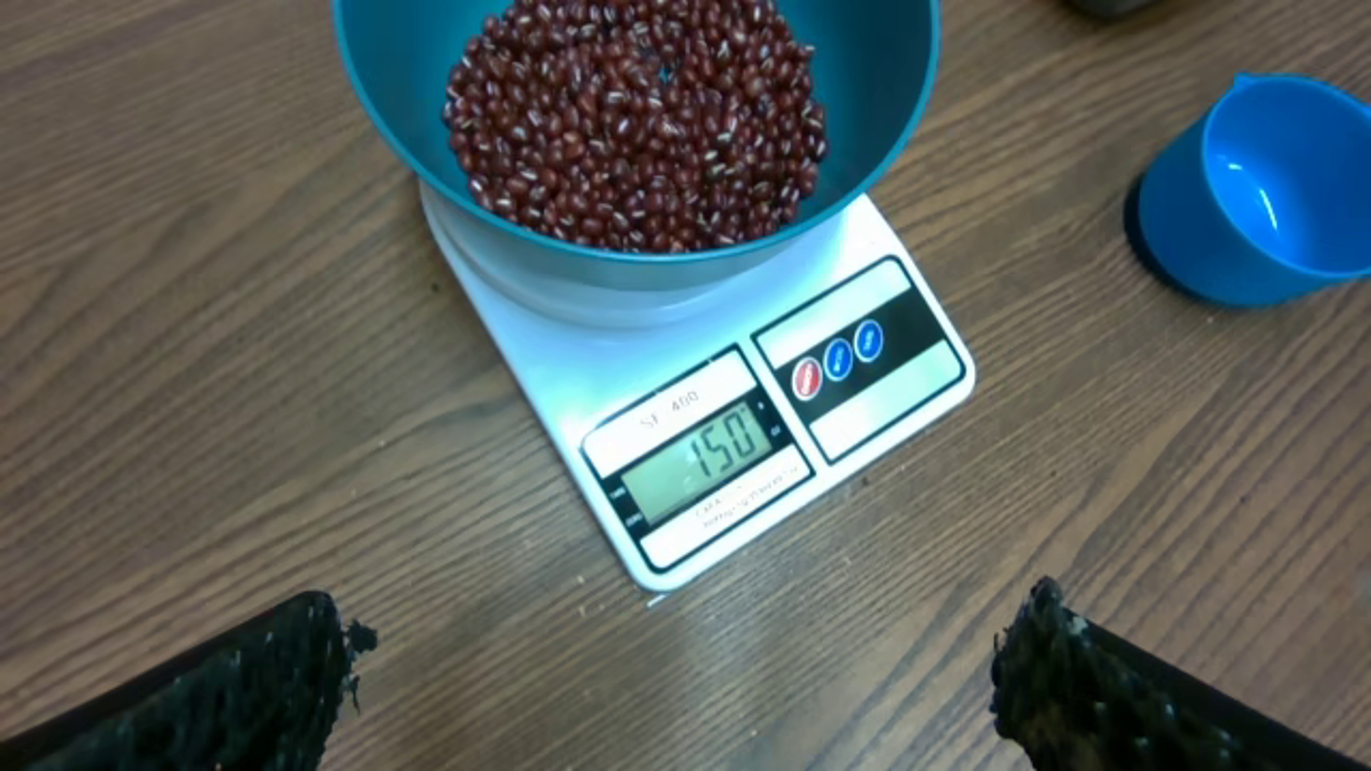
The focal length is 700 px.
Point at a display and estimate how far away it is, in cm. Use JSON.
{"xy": [725, 442], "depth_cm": 24.7}
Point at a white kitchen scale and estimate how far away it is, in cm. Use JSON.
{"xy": [720, 395], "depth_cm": 25.0}
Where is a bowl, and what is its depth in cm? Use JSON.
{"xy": [401, 35], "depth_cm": 20.9}
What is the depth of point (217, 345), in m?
0.256
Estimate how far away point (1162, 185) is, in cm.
28.5
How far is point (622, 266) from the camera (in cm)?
17.9
